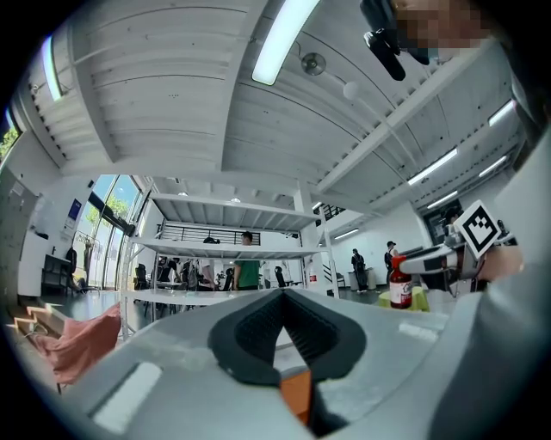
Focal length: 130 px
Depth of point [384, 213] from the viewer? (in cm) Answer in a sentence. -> In this image, the depth of point [384, 213] is roughly 370.2cm.
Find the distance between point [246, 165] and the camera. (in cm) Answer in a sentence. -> Looking through the camera, point [246, 165] is about 191.9cm away.
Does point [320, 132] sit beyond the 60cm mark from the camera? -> yes
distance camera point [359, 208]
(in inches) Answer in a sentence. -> The z-distance from the camera to point [359, 208] is 117.4in.
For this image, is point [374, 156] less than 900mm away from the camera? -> no
